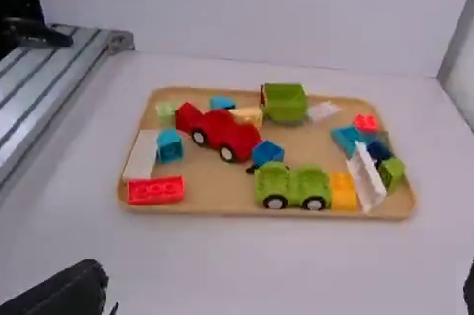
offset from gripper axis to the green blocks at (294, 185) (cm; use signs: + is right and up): [0.9, -18.6]
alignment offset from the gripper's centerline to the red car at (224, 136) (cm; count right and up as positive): [-8.6, -15.1]
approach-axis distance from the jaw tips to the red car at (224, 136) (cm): 40.0
